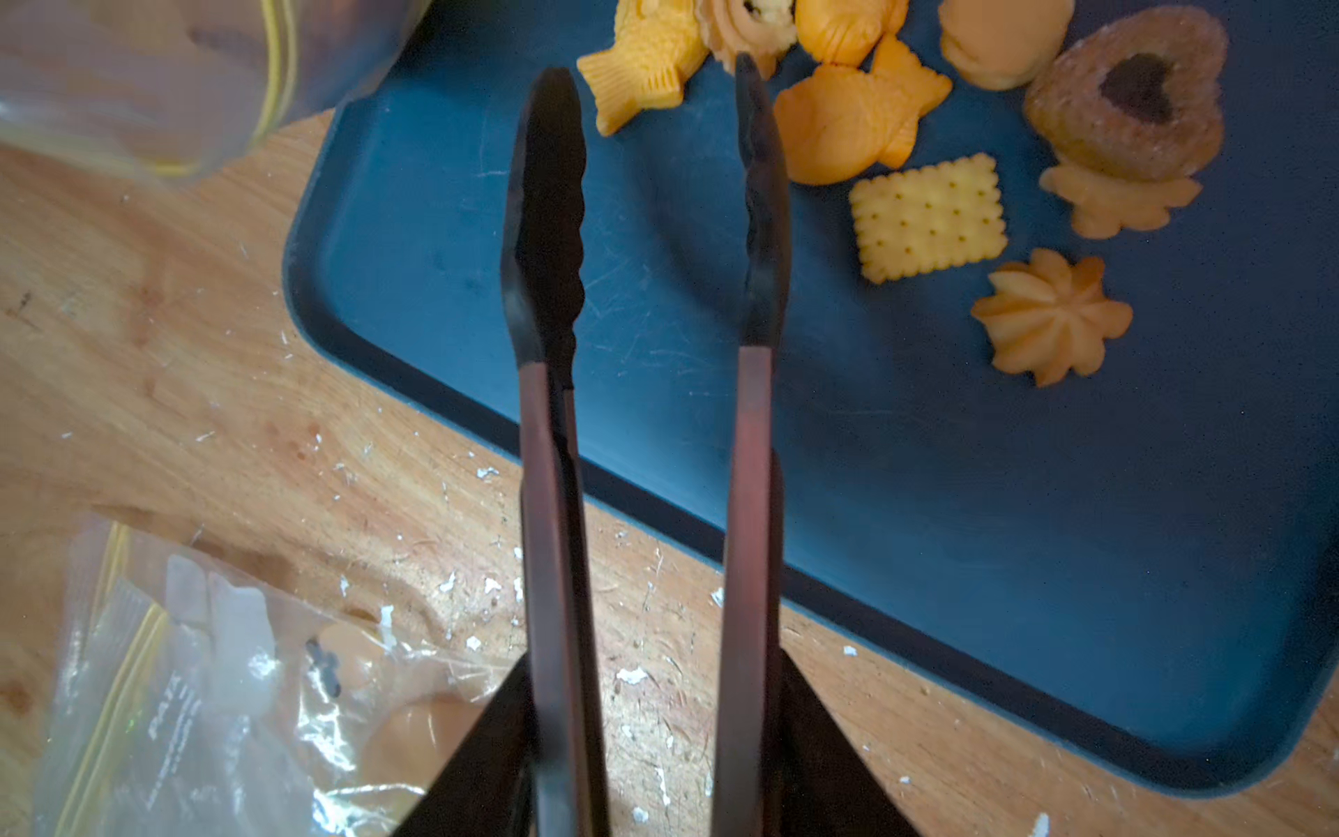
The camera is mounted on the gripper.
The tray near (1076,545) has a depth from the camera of 16.4cm.
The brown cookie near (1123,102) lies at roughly 14.0cm from the camera.
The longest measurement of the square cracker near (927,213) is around 4.8cm.
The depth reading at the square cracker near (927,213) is 15.9cm.
